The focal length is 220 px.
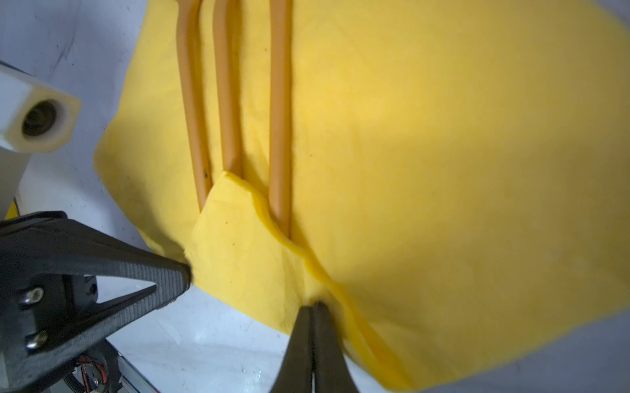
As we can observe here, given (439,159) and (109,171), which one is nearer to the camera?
(439,159)

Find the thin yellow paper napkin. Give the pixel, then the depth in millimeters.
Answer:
(443, 170), 64 millimeters

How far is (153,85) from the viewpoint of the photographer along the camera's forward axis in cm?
11.5

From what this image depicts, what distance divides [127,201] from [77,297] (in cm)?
5.6

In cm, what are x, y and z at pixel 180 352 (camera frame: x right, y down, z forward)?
(-9.9, 11.7, 16.9)

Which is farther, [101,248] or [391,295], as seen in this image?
[101,248]

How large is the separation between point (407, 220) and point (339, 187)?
0.025m

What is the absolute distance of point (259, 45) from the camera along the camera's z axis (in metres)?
0.083

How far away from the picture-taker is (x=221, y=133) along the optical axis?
94 millimetres

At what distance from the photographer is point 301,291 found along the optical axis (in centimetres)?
9.2

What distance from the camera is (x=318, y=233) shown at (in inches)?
3.44

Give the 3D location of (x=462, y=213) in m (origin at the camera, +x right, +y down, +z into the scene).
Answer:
(0.044, 0.006, 0.064)

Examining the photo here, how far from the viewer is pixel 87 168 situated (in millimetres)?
185

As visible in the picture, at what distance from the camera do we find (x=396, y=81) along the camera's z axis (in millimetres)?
65

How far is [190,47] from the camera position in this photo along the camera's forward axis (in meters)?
0.095

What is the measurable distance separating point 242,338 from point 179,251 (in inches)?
2.42

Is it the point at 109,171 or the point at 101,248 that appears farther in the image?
the point at 109,171

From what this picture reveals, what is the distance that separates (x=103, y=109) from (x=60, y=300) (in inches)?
4.47
